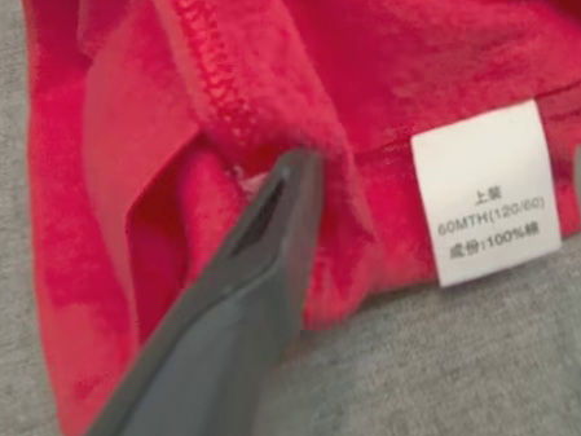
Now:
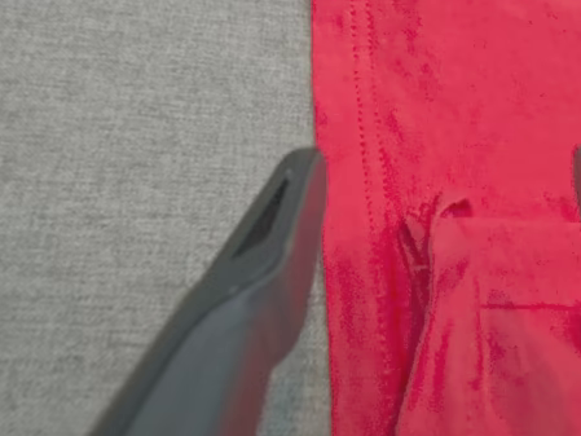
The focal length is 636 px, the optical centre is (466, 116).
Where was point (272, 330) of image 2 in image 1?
on the gripper
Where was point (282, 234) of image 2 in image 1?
on the gripper
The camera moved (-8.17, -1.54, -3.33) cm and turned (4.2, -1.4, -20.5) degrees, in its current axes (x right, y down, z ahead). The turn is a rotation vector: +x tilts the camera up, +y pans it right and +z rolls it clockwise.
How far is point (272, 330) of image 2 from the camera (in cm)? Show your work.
Match in image 1: it moves with the camera, so can't triangulate
Depth by eye ≈ 7.8 cm
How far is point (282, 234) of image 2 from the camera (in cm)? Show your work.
Match in image 1: it moves with the camera, so can't triangulate
Depth by eye ≈ 8.4 cm
